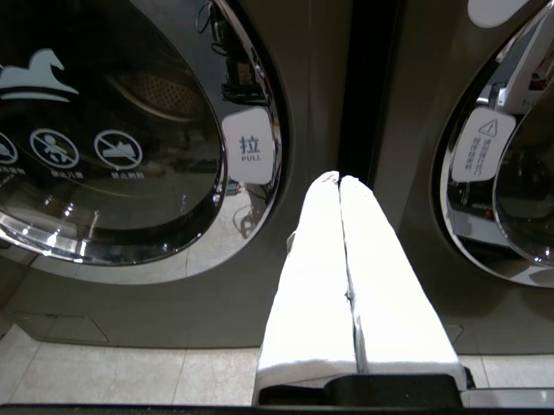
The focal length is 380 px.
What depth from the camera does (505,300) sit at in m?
0.641

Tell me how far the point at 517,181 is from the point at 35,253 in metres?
0.679

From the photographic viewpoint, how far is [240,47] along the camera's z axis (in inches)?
14.35

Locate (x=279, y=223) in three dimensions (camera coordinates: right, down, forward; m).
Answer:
(0.006, 0.022, 0.557)

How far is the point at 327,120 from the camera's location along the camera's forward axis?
442 mm

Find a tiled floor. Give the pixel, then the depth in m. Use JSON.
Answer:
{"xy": [107, 374], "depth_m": 0.837}

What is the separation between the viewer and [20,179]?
506 millimetres

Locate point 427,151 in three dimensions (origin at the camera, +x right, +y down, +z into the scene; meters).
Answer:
(0.179, -0.067, 0.438)

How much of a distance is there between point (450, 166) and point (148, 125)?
35.7 cm

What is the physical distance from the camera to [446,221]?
1.659ft

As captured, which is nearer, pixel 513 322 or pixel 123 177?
pixel 123 177

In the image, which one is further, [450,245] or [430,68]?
[450,245]

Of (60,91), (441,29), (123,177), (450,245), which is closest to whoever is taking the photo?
(441,29)

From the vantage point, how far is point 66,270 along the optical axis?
607 millimetres

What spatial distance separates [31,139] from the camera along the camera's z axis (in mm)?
459

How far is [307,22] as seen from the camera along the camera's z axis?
35.7 centimetres

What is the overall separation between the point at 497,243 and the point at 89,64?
1.834 ft

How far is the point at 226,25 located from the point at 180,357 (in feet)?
2.395
